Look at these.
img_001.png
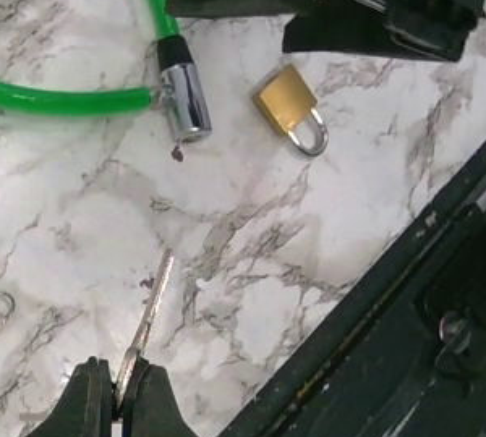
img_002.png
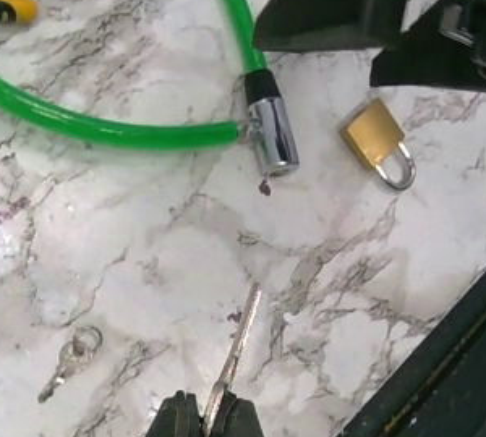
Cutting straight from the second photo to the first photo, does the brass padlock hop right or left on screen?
Left

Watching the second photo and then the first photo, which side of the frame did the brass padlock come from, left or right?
Right

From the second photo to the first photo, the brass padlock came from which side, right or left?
Right

